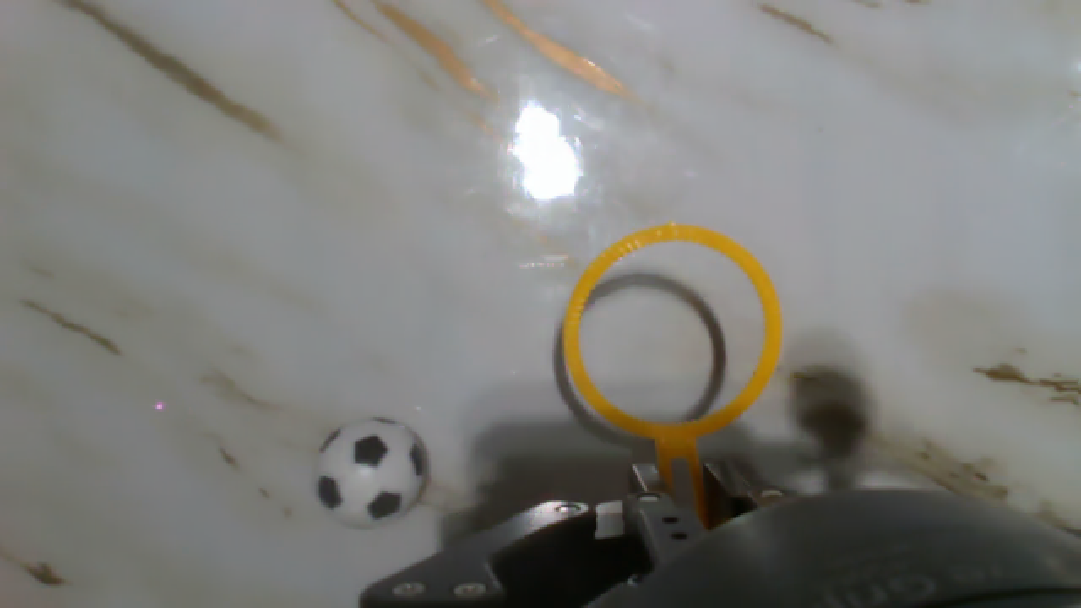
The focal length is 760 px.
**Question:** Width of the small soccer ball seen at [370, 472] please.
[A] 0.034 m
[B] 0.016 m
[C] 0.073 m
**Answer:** [A]

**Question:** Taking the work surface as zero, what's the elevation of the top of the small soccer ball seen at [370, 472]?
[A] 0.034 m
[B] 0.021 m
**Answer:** [A]

